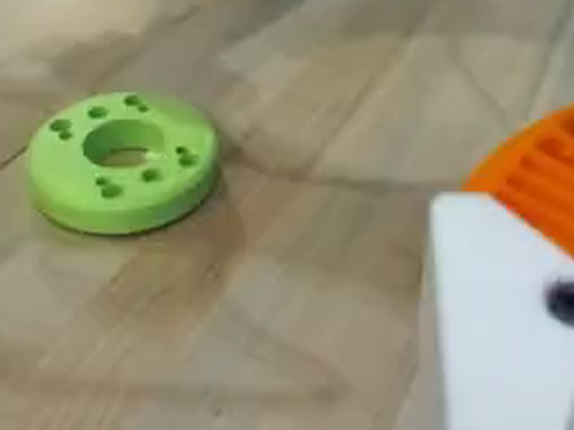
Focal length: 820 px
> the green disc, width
85 mm
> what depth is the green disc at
415 mm
